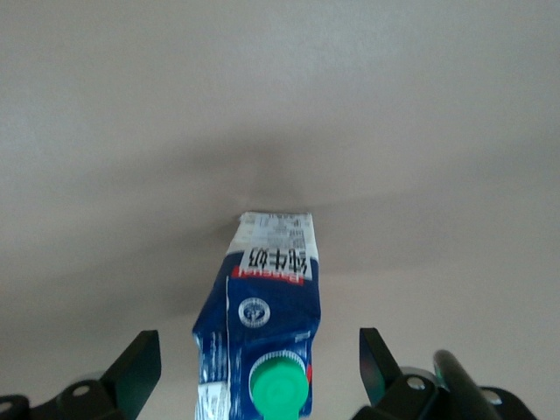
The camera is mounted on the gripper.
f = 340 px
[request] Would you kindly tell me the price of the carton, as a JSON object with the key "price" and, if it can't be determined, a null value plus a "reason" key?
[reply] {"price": null, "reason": "The carton's price can't be told from the photo."}
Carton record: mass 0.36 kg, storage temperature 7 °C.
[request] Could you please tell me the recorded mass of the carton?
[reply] 0.36 kg
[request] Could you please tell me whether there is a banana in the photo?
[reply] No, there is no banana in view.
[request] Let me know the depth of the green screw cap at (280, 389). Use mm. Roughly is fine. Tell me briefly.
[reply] Maybe 176 millimetres.
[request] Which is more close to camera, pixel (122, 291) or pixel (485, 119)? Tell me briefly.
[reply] The closer one is pixel (485, 119).
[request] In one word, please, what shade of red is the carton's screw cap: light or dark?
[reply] Green
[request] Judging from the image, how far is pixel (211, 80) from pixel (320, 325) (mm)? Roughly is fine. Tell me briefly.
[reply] Just about 300 millimetres.
